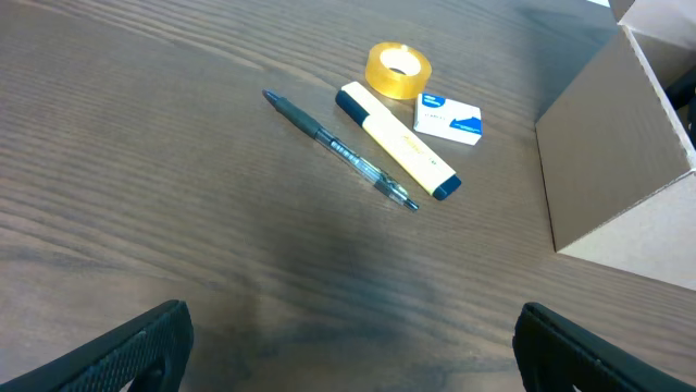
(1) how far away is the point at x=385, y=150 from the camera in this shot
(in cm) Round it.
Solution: 27 centimeters
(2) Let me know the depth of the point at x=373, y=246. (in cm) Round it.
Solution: 22 centimeters
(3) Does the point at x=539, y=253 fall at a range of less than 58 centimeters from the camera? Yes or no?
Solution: yes
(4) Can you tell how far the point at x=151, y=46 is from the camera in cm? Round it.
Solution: 28 centimeters
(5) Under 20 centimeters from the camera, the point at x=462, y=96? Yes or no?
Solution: no
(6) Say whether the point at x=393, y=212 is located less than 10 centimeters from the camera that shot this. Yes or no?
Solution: no
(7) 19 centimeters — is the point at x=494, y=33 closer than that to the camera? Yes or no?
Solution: no
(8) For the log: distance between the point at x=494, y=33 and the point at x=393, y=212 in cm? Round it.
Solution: 29 centimeters
